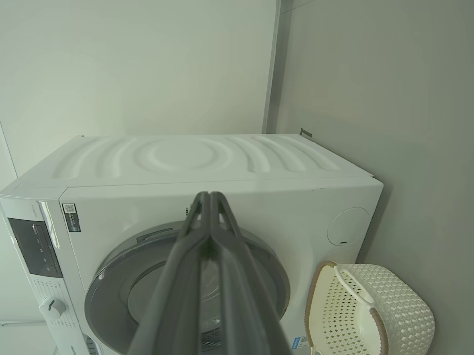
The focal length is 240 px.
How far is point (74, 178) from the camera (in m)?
0.551
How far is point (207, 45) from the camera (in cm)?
94.2
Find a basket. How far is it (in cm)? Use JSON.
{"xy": [382, 317], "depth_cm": 44.8}
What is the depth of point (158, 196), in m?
0.491
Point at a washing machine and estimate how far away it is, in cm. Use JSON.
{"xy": [95, 207], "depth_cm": 48.1}
